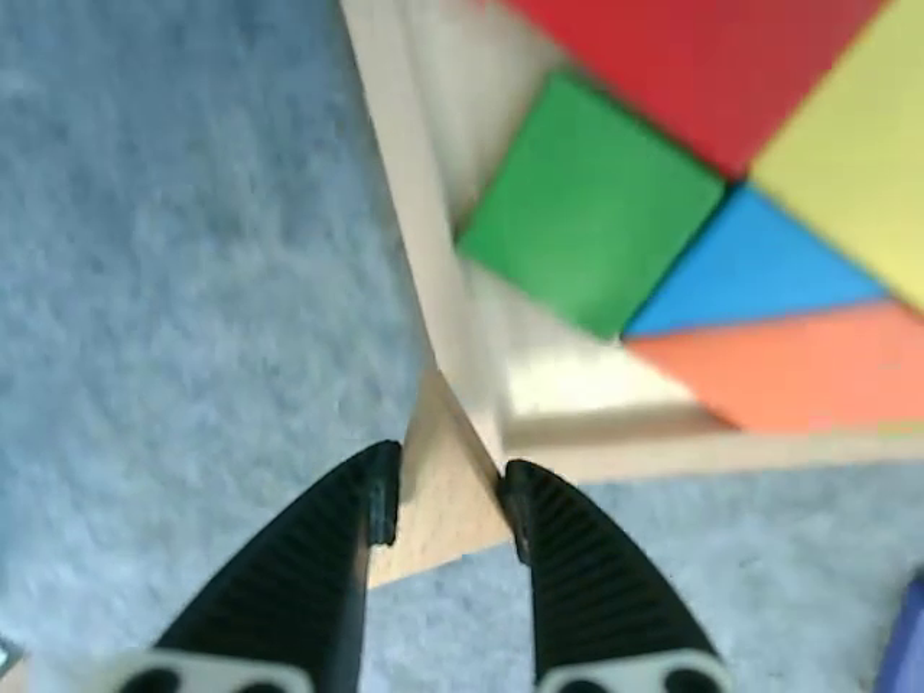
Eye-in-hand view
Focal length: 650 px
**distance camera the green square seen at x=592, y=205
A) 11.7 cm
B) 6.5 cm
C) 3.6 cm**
A

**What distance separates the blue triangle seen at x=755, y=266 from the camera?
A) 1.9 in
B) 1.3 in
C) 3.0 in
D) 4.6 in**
D

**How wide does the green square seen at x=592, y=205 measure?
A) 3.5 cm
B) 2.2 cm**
A

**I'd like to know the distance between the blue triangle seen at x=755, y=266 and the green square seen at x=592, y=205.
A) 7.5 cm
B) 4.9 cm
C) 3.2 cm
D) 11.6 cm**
C

